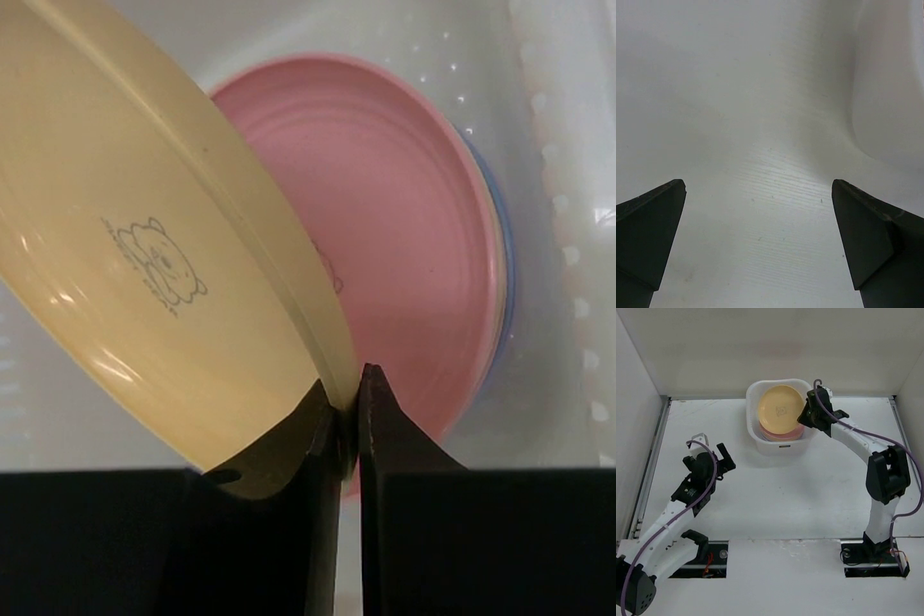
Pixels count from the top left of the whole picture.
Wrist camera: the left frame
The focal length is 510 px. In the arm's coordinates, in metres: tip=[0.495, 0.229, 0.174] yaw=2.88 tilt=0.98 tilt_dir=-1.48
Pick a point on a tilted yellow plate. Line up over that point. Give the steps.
Tilted yellow plate: at (126, 257)
Going straight down, the gripper lands at: (439, 359)
Error right in the image ≈ -0.081 m
Error up in the image ≈ 0.039 m
Image right, in the arm's axes = (cos(yaw), sin(yaw)) = (cos(2.88), sin(2.88)) = (-0.966, 0.259)
Image up, in the arm's axes = (-sin(yaw), cos(yaw)) = (-0.259, -0.966)
Move = error right · image right + error up · image up = -0.081 · (-0.966, 0.259) + 0.039 · (-0.259, -0.966) = (0.068, -0.059) m
New position = tip + move = (0.495, 0.229) + (0.068, -0.059) = (0.563, 0.170) m
Distance to move = √(0.068² + (-0.059)²) = 0.090 m
Lined up already (within 0.02 m)? 0.090 ≥ 0.02, so no
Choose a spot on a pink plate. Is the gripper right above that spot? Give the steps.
Pink plate: at (408, 270)
Going straight down, the gripper lands at: (439, 359)
Error right in the image ≈ -0.014 m
Error up in the image ≈ 0.039 m
Image right, in the arm's axes = (cos(yaw), sin(yaw)) = (cos(2.88), sin(2.88)) = (-0.966, 0.259)
Image up, in the arm's axes = (-sin(yaw), cos(yaw)) = (-0.259, -0.966)
Move = error right · image right + error up · image up = -0.014 · (-0.966, 0.259) + 0.039 · (-0.259, -0.966) = (0.003, -0.041) m
New position = tip + move = (0.495, 0.229) + (0.003, -0.041) = (0.498, 0.188) m
Distance to move = √(0.003² + (-0.041)²) = 0.041 m
Lined up (within 0.02 m)? 0.041 ≥ 0.02, so no
